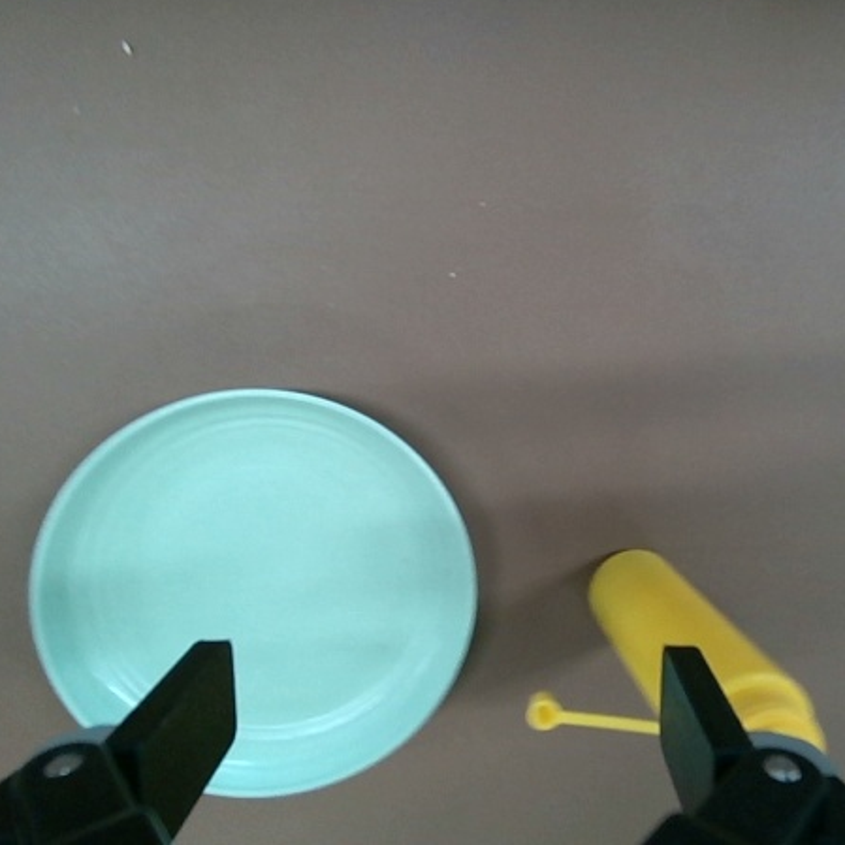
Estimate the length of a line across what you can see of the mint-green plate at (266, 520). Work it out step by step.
Physical span ≈ 20.0 cm
Edges: (64, 486), (449, 687)
Apparent span = √((449 - 64)² + (687 - 486)²) = 434 px
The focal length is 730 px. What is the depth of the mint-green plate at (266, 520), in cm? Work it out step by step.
Depth = focal length × physical span / apparent span = 730 × 20.0 / 434 = 33.6 cm
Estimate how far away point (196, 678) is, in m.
0.13
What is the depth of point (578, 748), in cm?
39.9
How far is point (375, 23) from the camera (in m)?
0.34
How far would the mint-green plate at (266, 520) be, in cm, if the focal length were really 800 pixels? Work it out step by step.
Depth = focal length × physical span / apparent span = 800 × 20.0 / 434 = 36.9 cm
